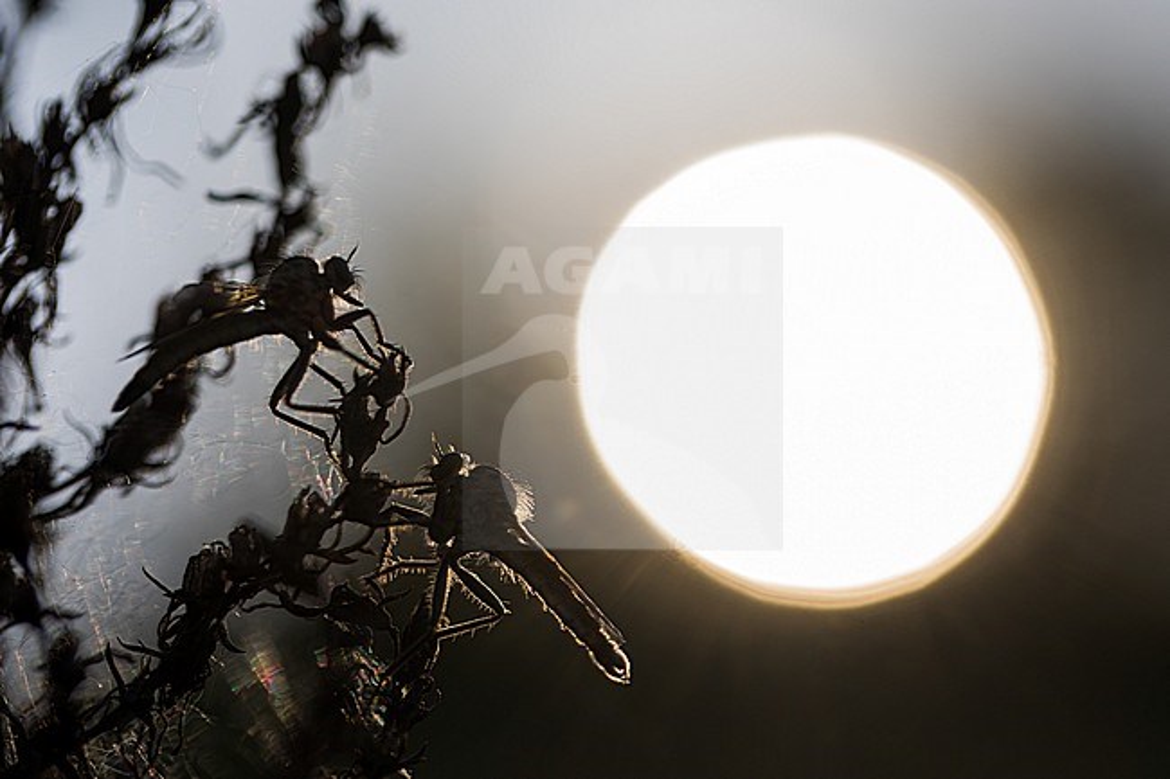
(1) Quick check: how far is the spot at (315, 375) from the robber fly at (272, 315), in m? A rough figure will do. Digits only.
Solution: 0.01
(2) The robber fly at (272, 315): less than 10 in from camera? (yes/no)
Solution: Yes.
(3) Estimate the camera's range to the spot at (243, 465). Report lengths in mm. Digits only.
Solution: 149
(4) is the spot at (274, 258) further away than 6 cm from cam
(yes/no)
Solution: Yes.
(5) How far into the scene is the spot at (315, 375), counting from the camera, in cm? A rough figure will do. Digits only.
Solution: 14
